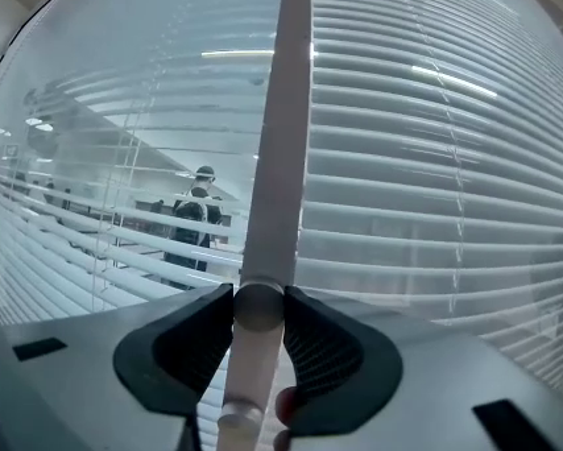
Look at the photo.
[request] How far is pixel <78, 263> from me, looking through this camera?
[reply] 15.7 cm
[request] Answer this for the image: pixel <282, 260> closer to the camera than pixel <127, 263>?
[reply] yes
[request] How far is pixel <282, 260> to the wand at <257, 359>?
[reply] 6.3 cm
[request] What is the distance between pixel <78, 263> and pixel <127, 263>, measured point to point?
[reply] 7.9 cm
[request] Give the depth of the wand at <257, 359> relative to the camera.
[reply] 11.4 cm
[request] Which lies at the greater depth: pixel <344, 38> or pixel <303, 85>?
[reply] pixel <344, 38>
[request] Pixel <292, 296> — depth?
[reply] 10.8 cm
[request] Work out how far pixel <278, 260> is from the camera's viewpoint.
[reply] 11.8 cm
